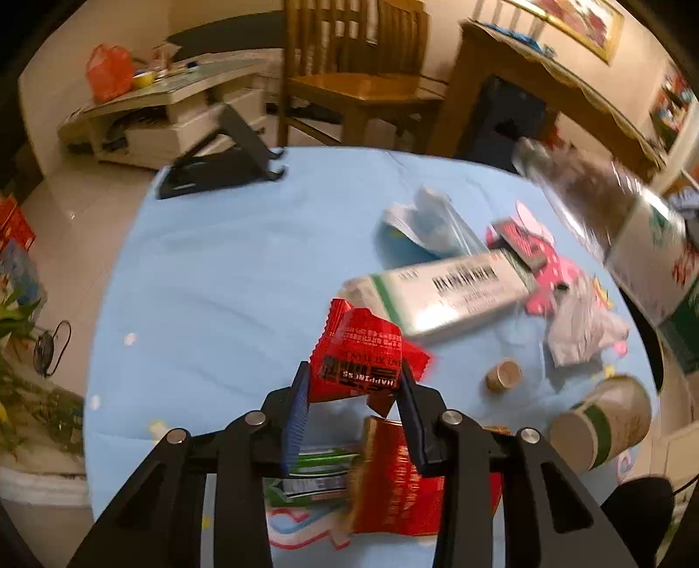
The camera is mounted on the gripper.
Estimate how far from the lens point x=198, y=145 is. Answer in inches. Around 8.6 inches
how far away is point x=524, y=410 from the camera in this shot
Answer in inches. Around 6.0 inches
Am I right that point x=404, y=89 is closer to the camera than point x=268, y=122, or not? Yes
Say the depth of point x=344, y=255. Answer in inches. Around 8.0 inches
